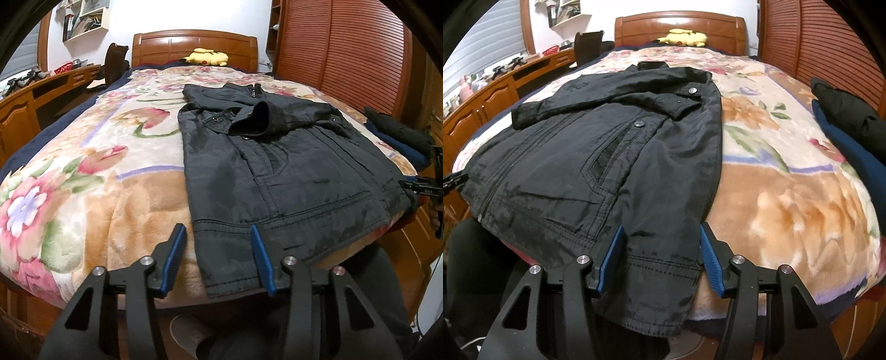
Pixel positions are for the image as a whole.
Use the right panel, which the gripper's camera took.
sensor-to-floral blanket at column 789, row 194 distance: 0.130 m
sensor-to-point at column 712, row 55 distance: 1.048 m
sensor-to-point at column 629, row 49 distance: 1.317 m
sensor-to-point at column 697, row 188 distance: 0.131 m
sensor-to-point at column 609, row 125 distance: 0.215 m
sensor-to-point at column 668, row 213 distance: 0.119 m
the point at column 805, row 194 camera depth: 0.128 m
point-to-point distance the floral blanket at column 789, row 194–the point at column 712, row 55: 1.432 m
